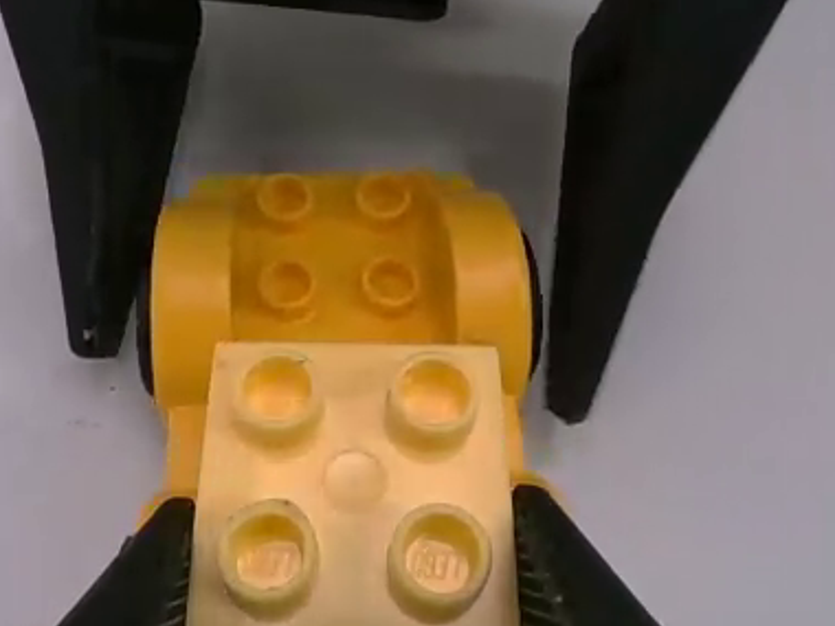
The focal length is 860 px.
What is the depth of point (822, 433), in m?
0.15
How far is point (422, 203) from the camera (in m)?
0.13
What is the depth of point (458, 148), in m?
0.18
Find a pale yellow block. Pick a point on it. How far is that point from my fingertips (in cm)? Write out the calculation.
Where the fingertips would meet: pixel (352, 543), depth ≈ 9.5 cm
Pale yellow block: pixel (352, 598), depth ≈ 8.0 cm
Forward = object depth - fingertip depth = 8.0 - 9.5 = -1.5 cm
Right of the fingertips ≈ 0.0 cm
Down from the fingertips ≈ 0.0 cm
Total distance = sqrt(forward^2 + right^2 + down^2) = sqrt((-1.5)^2 + 0.0^2 + 0.0^2) = 1.5 cm
